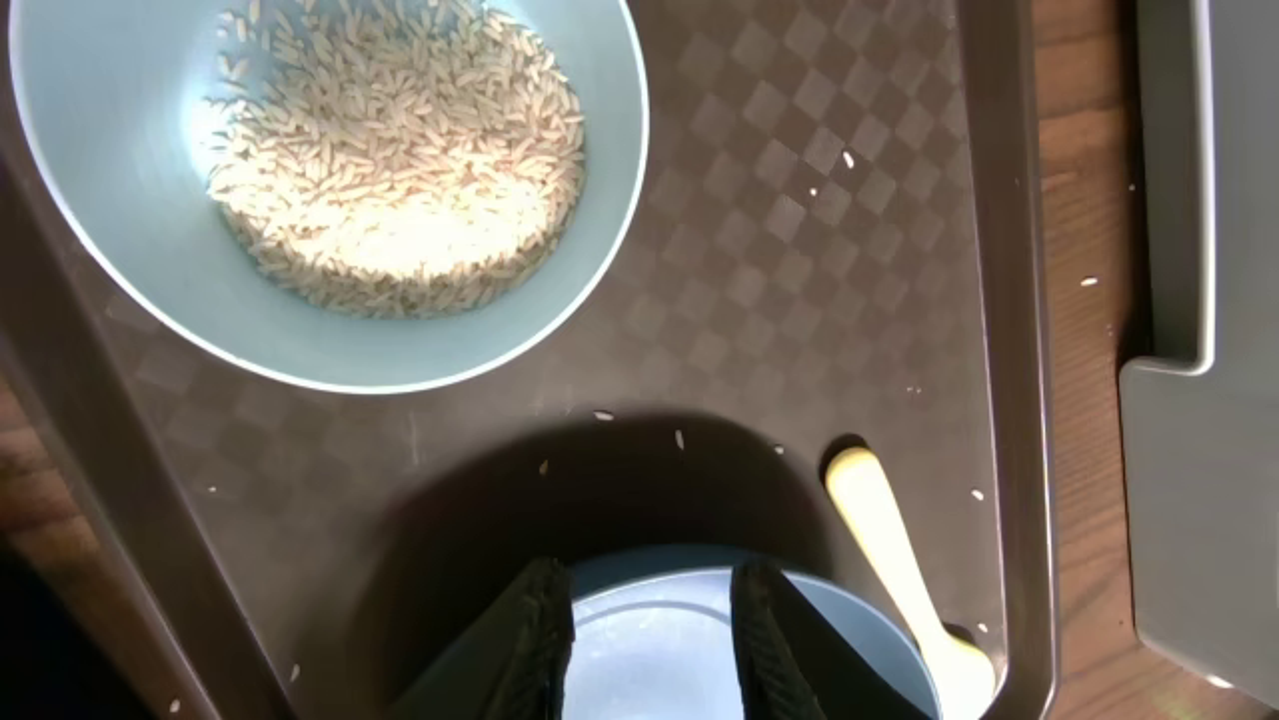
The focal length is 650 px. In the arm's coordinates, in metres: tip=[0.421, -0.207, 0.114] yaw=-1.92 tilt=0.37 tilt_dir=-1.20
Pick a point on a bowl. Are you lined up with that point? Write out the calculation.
Bowl: at (112, 61)
Spot straight below the gripper: (539, 391)
Gap right in the picture ≈ -0.090 m
Gap up in the picture ≈ 0.084 m
Picture right, in the arm's axes = (cos(yaw), sin(yaw)) = (cos(-1.92), sin(-1.92)) = (-0.342, -0.940)
Picture up, in the arm's axes = (-sin(yaw), cos(yaw)) = (0.940, -0.342)
Move = gap right × picture right + gap up × picture up = -0.090 × (-0.342, -0.940) + 0.084 × (0.940, -0.342) = (0.110, 0.056) m
Target = tip + move = (0.421, -0.207) + (0.110, 0.056) = (0.531, -0.151) m
Length of the move = √(0.110² + 0.056²) = 0.123 m
Lined up (within 0.02 m)? 0.123 ≥ 0.02, so no
